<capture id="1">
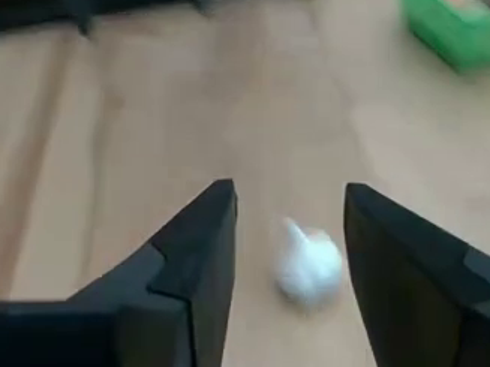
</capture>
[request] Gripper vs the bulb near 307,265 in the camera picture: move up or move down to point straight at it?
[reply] Down.
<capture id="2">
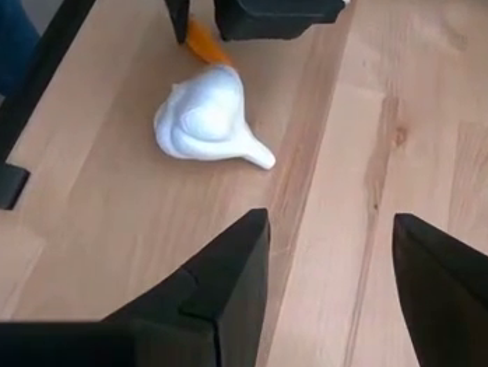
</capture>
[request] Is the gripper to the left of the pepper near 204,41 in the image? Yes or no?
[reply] no
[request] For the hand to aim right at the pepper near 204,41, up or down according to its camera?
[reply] In the picture, up.
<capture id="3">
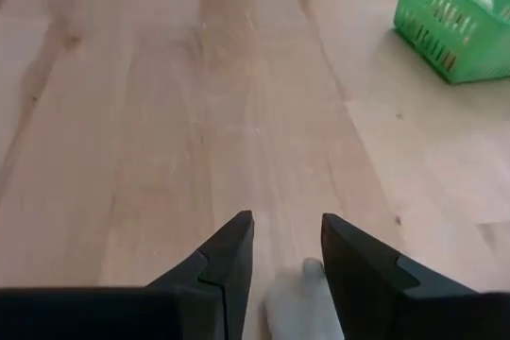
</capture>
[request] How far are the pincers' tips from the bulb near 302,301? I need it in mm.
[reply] My estimate: 41 millimeters.
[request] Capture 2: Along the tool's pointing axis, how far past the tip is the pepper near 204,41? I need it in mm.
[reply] 229 millimeters ahead.
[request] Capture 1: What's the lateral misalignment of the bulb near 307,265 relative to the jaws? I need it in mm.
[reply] Roughly 21 millimeters to the right for the bulb near 307,265.
